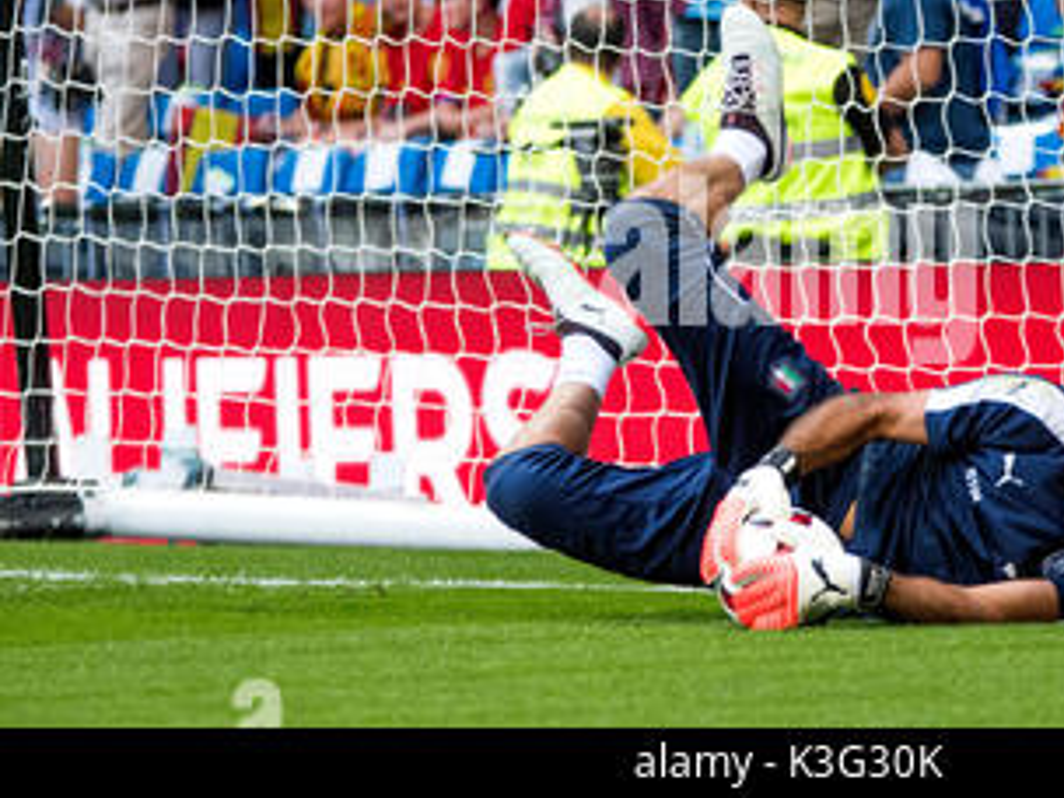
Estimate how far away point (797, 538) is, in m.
10.777
